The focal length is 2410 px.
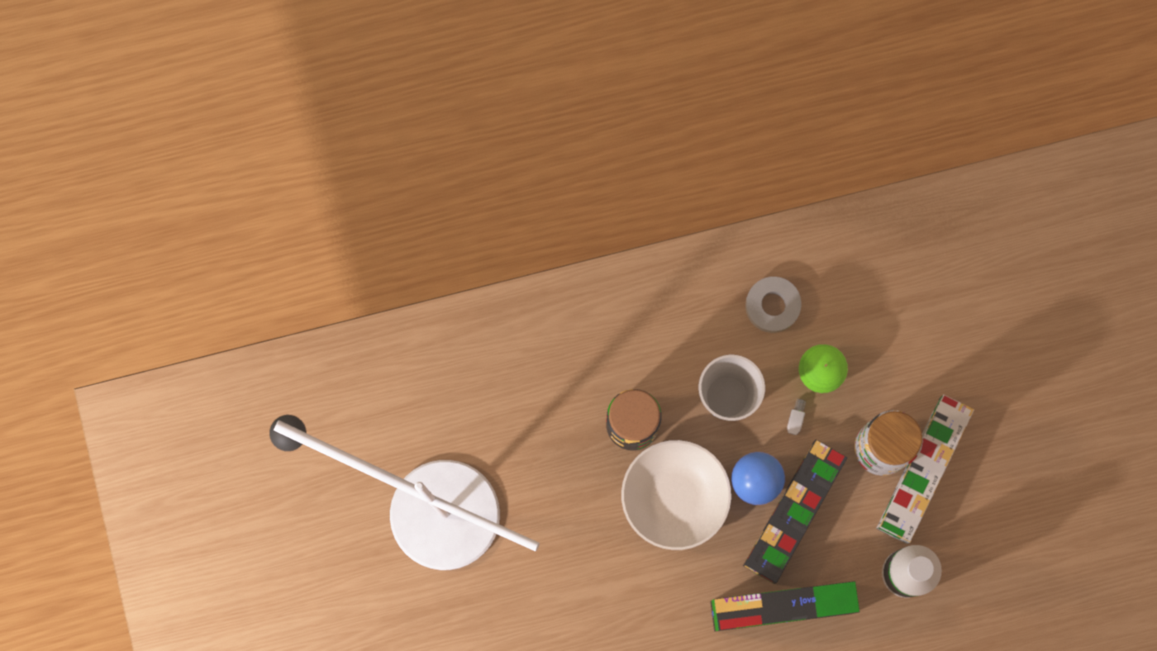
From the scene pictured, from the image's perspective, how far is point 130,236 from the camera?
3.846 meters

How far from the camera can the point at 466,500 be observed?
3.057 metres

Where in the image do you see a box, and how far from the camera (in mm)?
[784,605], 2962 mm

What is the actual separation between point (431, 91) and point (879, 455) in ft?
4.065

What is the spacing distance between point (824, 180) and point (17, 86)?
1308 millimetres

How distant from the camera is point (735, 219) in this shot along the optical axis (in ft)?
12.625

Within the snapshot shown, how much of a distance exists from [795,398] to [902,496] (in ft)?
0.610

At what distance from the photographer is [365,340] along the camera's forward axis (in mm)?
3100

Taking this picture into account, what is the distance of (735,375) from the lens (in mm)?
3073

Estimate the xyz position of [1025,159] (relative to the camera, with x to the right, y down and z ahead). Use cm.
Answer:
(58.2, -21.6, 313.2)

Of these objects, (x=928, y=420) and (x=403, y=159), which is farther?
(x=403, y=159)

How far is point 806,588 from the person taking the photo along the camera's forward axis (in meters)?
2.965

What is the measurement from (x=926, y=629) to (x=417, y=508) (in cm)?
66.2

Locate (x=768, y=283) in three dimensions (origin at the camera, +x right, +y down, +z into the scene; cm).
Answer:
(24.4, -5.4, 309.0)

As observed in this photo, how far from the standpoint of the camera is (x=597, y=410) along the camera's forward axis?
10.127ft

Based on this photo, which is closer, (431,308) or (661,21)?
(431,308)

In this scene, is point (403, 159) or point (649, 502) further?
point (403, 159)

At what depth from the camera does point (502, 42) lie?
12.762 feet
